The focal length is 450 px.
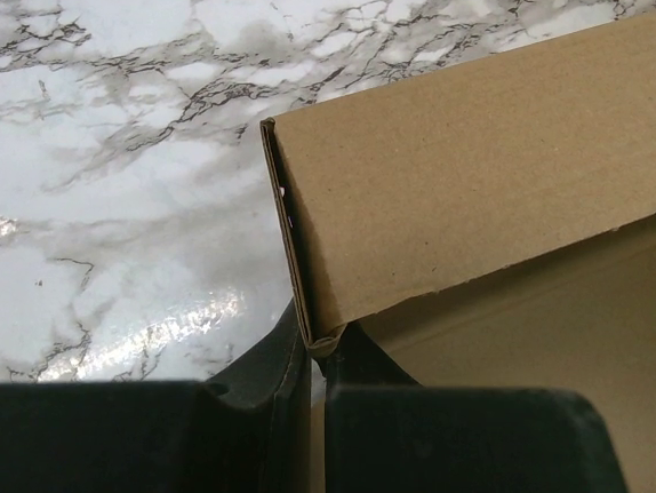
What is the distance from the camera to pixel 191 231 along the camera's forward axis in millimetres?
189

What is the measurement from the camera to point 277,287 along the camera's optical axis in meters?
0.188

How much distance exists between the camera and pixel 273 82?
0.207m

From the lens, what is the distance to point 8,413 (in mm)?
33

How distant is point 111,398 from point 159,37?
211 mm

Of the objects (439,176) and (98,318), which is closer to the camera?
(439,176)

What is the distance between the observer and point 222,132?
0.653 feet

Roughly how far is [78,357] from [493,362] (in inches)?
6.37

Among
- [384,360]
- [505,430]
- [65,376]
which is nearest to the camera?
[505,430]

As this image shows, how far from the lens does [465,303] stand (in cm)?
18.3

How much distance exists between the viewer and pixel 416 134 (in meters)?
0.102

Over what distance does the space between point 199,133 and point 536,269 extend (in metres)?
0.158

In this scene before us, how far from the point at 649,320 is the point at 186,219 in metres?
0.199

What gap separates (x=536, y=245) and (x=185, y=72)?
0.573ft

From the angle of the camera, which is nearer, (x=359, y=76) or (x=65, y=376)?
(x=65, y=376)

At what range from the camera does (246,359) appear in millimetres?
91

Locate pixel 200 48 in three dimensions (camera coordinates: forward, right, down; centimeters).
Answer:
(20.6, -5.8, -9.0)

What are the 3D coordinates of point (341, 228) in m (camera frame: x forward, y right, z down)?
(0.092, 0.003, -0.004)

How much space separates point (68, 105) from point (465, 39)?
18.9 cm

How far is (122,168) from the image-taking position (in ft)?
0.626

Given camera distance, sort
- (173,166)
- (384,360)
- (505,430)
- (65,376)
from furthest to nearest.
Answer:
1. (173,166)
2. (65,376)
3. (384,360)
4. (505,430)

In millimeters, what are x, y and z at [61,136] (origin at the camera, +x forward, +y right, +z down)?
(191, -112, -46)

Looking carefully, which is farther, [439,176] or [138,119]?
[138,119]
